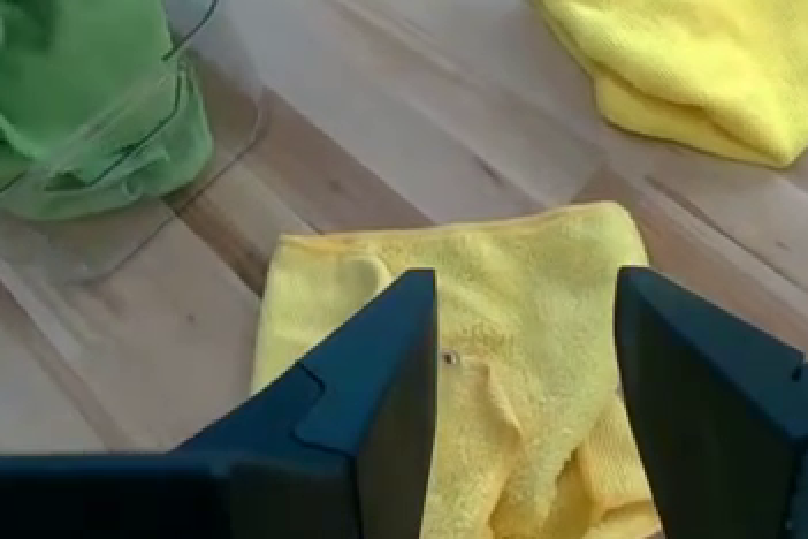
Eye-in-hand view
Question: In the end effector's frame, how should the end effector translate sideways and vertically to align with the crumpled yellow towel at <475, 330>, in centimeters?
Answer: left by 0.6cm, down by 14.0cm

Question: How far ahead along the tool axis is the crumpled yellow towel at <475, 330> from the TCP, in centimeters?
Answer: 21.3cm

